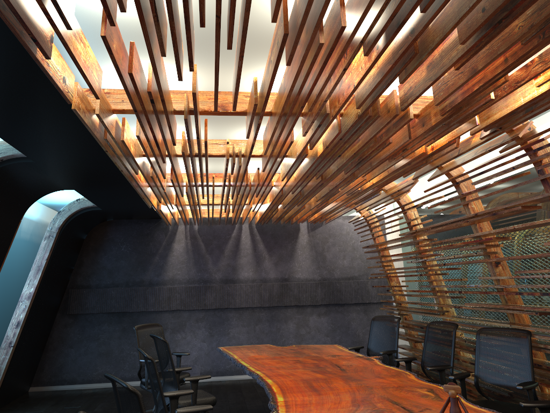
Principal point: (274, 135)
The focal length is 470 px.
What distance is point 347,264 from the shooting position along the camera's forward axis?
9.92m

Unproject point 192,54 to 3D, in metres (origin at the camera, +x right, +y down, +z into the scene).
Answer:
(-0.44, -0.44, 2.54)

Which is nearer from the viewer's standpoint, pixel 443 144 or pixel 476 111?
pixel 476 111

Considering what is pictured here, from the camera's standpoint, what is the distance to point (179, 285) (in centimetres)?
937

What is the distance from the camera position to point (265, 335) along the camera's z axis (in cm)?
929

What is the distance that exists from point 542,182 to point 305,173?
233cm

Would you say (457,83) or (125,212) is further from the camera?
(125,212)

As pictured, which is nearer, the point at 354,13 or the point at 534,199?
the point at 354,13

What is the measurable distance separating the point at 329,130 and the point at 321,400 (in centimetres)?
221

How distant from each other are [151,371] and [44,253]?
15.6 ft

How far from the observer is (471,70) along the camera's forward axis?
2.93 meters

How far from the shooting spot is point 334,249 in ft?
32.7

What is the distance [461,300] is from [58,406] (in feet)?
21.7

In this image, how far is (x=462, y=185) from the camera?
5442mm

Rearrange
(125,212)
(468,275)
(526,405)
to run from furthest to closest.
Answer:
(125,212), (468,275), (526,405)

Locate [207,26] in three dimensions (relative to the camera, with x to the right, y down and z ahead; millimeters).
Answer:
(-502, -815, 3507)

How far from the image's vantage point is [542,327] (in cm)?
448

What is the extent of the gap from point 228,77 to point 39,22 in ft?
7.00

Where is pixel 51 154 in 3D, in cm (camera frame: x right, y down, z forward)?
(-225, 18, 474)

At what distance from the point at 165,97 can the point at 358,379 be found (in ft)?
10.9

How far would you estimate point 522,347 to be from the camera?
4.50 m

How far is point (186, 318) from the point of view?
920cm

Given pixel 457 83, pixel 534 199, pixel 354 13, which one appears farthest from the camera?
pixel 534 199
